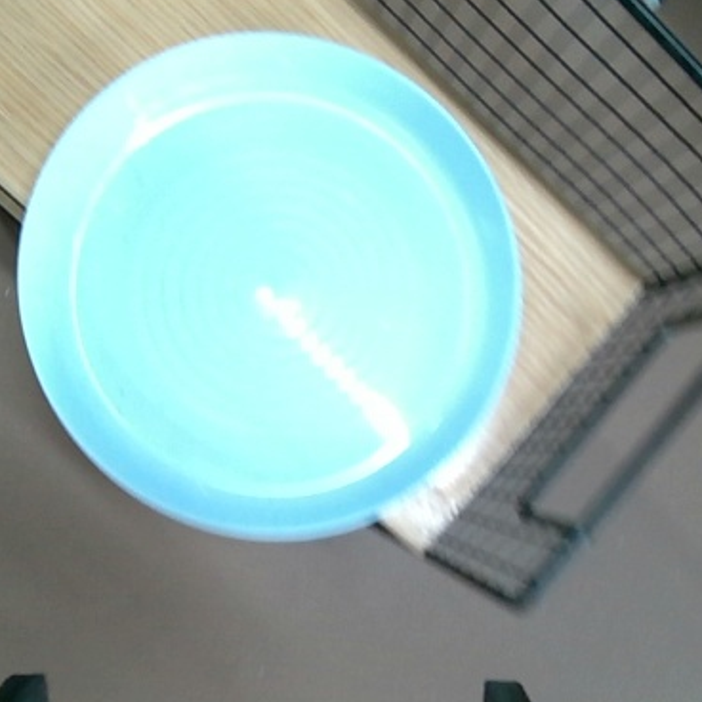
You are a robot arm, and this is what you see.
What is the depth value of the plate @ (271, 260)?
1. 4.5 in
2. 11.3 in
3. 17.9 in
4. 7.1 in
2
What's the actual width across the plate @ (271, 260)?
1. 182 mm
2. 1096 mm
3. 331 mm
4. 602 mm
1
